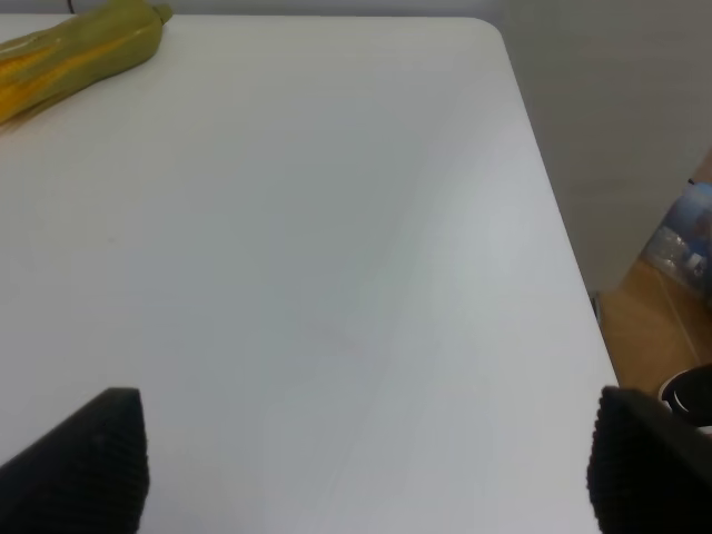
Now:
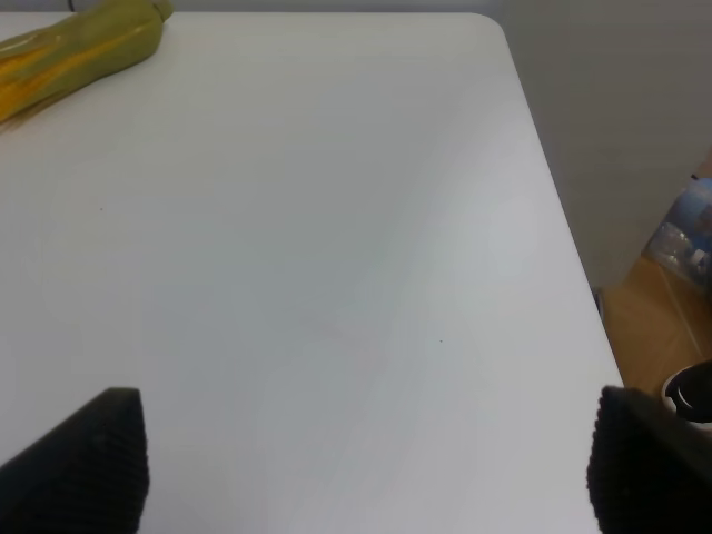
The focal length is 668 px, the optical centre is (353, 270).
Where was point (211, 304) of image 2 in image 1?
[210, 306]
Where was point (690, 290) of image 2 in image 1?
[687, 295]
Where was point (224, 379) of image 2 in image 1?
[222, 382]
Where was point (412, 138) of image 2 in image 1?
[410, 142]
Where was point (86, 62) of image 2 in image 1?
[85, 64]
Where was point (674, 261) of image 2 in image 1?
[671, 266]
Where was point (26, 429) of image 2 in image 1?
[24, 431]
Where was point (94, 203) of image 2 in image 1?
[92, 204]
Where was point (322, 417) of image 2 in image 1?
[319, 420]
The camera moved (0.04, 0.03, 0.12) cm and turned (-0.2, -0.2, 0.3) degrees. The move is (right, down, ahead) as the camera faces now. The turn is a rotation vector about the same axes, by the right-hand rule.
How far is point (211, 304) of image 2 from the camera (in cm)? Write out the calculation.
Same point in image 1: (210, 306)
Lens distortion: small
Without the rotation = (210, 306) rotated by (0.2, 0.2, -0.3) degrees = (213, 304)
Disparity in x = 213 - 211 = 2 px, too small to triangulate
Estimated depth ≈ 39.9 cm
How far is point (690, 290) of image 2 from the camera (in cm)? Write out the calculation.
Same point in image 1: (687, 295)
Lens distortion: small
Without the rotation = (687, 295) rotated by (0.2, 0.2, -0.3) degrees = (690, 291)
Disparity in y = 291 - 290 = 1 px, too small to triangulate
Estimated depth ≈ 152.8 cm
